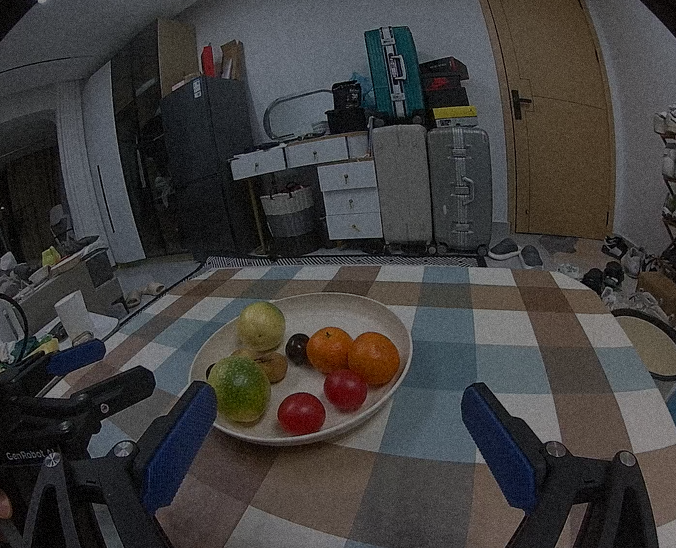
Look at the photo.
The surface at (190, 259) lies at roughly 3.015 metres from the camera.
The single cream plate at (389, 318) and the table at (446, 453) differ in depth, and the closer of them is the table.
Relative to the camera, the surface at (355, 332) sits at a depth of 0.286 metres.
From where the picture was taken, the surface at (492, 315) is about 0.287 metres away.
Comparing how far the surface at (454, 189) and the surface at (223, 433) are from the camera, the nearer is the surface at (223, 433).
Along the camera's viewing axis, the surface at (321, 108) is 2.242 metres out.
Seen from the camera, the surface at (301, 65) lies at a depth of 2.122 metres.
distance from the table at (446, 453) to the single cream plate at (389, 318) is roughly 0.141 metres
